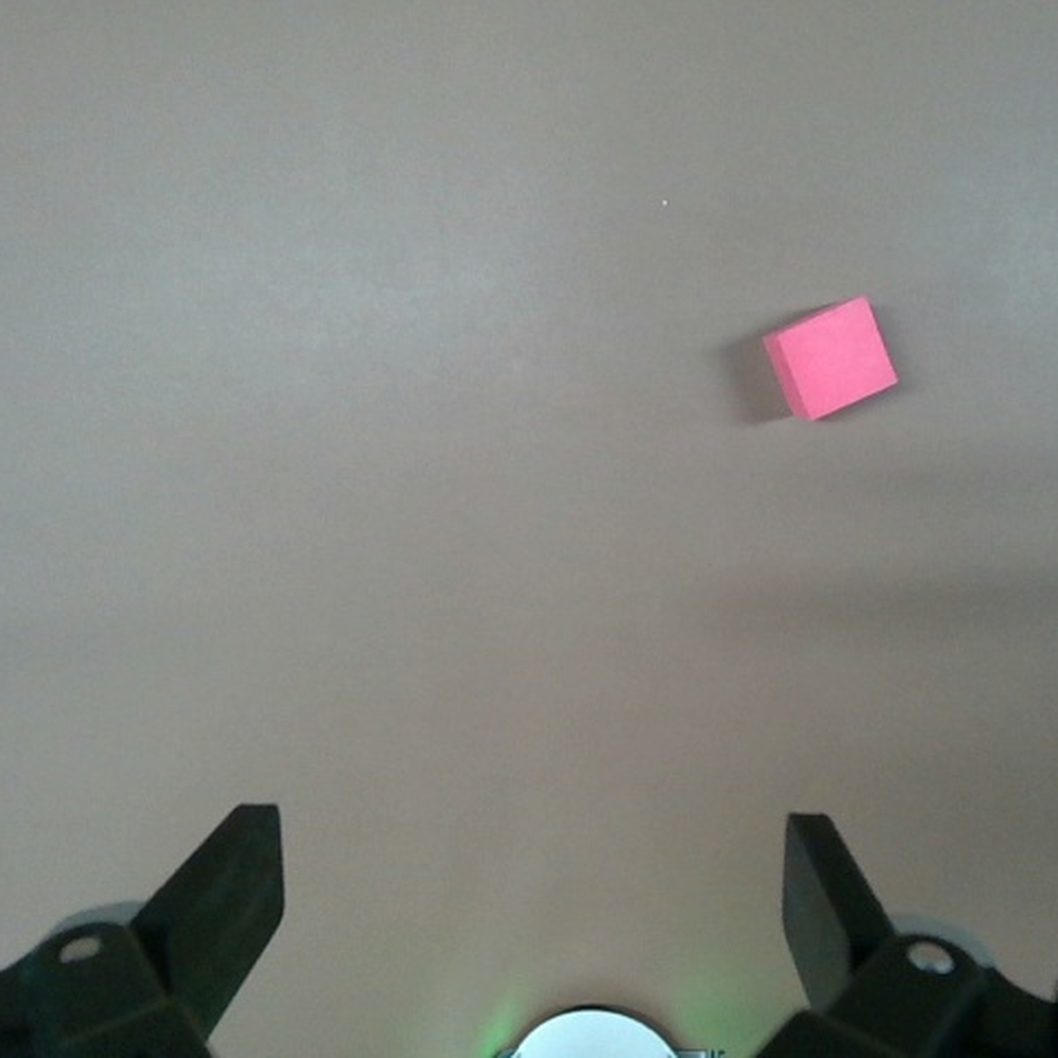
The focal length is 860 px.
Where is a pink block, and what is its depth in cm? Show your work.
Position in the image: (829, 356)
Edges: (781, 382), (880, 338)
Apparent size = sqrt((880 - 781)**2 + (382 - 338)**2) = 108 px
Actual size ~ 6.6 cm
Distance = focal length * actual size / apparent size = 860 * 6.6 / 108 = 52.6 cm
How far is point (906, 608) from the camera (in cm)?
62.8
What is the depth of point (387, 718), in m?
0.669
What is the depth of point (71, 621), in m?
0.667
